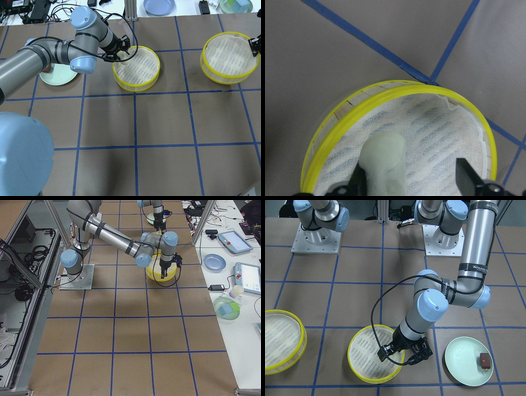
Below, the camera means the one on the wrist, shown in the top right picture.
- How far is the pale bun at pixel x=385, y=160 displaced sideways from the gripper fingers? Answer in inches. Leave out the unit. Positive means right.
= -0.8
